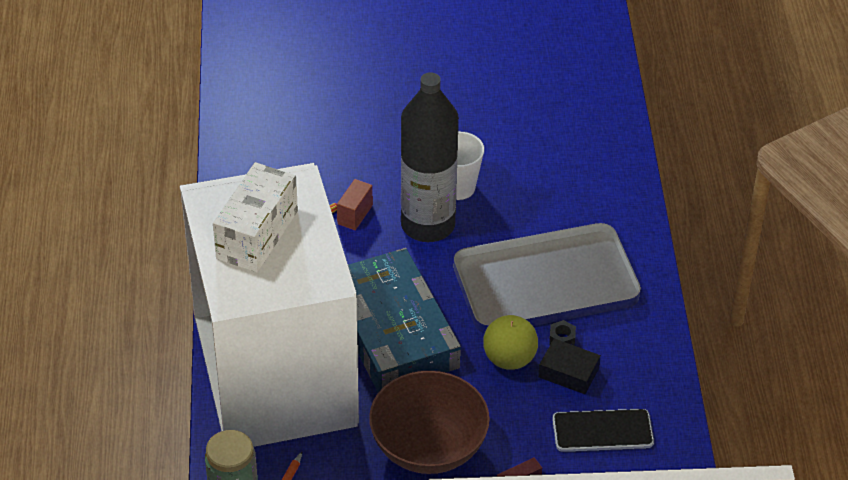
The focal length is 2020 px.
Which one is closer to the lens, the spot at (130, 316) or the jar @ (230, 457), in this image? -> The jar @ (230, 457), it seems.
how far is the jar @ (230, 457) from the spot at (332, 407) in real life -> Roughly 0.20 m.
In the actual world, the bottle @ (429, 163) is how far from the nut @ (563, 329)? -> Somewhere around 0.33 m.
